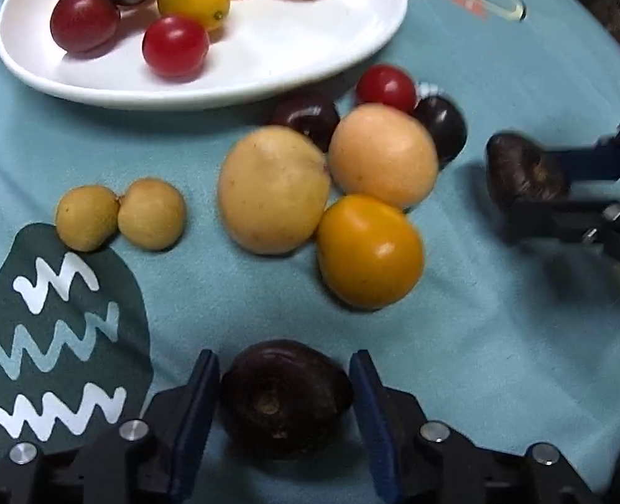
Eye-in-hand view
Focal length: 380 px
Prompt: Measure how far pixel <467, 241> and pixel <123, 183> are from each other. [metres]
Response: 0.156 metres

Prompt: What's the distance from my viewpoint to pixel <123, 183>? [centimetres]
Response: 14.7 centimetres

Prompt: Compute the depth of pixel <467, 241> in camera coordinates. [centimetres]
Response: 16.8 centimetres

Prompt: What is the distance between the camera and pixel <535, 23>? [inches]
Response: 10.7 inches

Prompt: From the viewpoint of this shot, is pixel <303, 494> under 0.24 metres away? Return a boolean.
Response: true

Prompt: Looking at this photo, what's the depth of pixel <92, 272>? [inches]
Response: 5.2 inches

